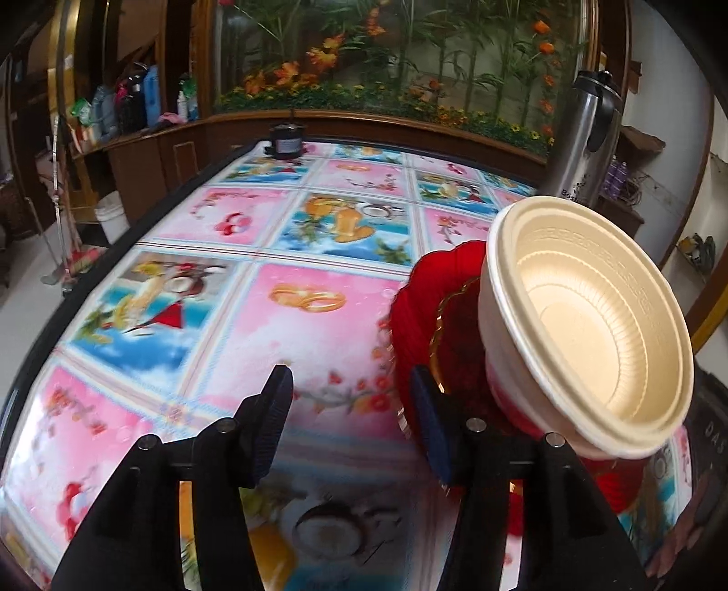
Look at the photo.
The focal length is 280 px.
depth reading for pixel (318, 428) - 13.7 cm
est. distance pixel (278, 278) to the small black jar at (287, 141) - 32.2 cm
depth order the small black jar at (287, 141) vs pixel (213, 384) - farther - the small black jar at (287, 141)
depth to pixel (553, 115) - 88.0 cm
